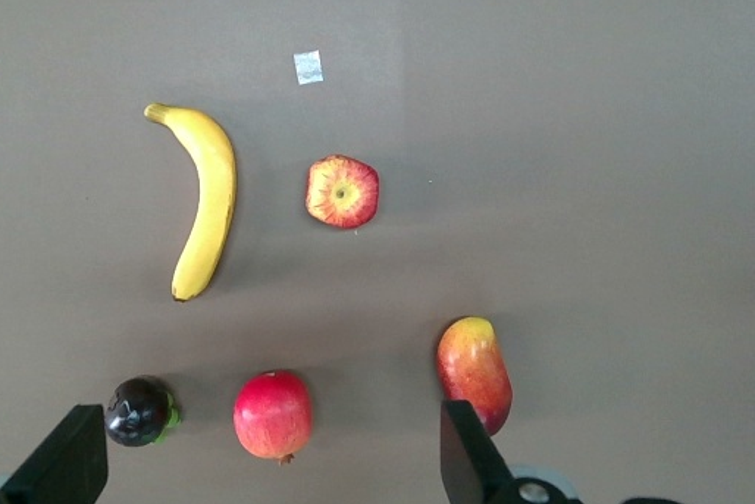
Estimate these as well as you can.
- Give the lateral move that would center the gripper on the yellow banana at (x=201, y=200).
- left by 9.4 centimeters
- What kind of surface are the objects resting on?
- They are on a plain, flat grey surface.
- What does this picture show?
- Several pieces of fruit or fruit-like items, including a yellow banana and some reddish round ones, lie spread out on a plain surface, with dark gripper fingers at the bottom edge.
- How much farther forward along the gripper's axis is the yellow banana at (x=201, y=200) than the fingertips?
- 37.0 centimeters
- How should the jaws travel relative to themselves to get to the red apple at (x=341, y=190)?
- right by 3.5 centimeters, up by 4.1 centimeters and forward by 34.9 centimeters
